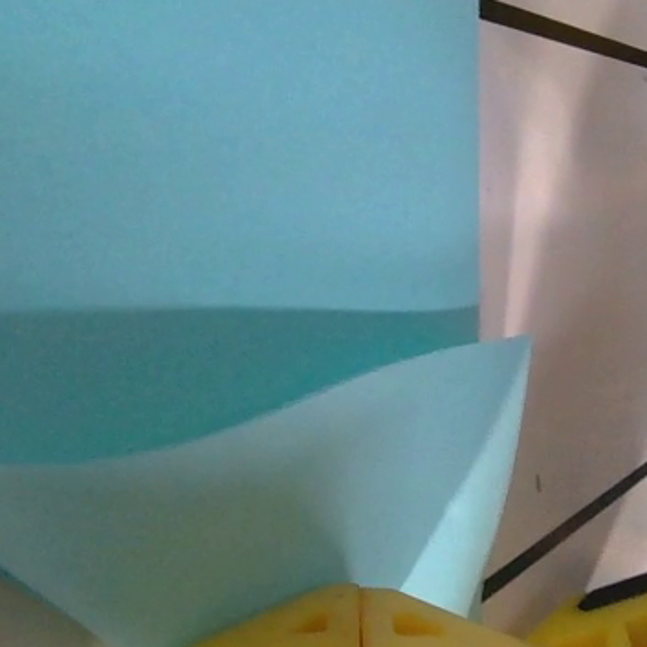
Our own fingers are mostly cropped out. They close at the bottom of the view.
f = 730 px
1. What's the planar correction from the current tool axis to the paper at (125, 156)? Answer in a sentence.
The gripper should go 2.3 cm to the left and 5.8 cm up.
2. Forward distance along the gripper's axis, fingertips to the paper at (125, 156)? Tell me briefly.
0.6 cm more.
